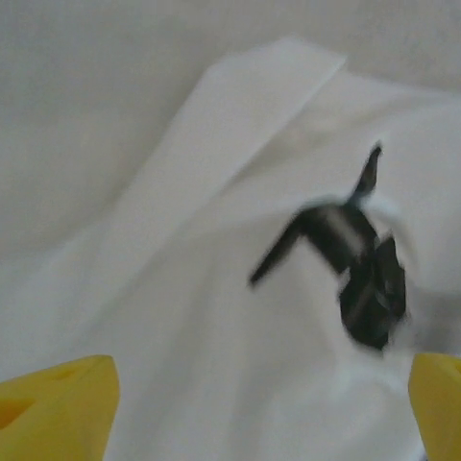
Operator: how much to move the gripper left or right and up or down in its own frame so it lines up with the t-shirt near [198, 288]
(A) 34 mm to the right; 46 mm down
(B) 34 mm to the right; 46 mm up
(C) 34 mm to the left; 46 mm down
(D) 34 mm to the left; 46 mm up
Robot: C
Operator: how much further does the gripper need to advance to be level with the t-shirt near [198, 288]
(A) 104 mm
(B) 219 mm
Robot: A
